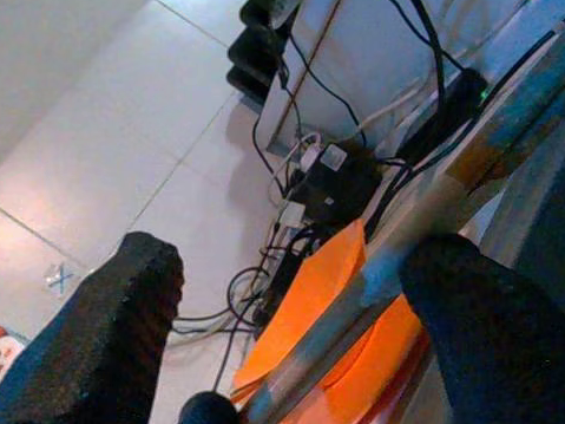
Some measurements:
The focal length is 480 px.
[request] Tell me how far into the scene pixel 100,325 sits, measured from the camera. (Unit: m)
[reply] 0.066
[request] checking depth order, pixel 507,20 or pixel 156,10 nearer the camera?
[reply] pixel 507,20
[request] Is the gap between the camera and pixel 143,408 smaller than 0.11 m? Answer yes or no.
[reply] yes
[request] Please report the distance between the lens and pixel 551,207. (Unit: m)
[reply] 0.280
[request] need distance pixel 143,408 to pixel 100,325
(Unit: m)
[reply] 0.014
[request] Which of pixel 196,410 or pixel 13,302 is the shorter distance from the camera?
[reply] pixel 196,410
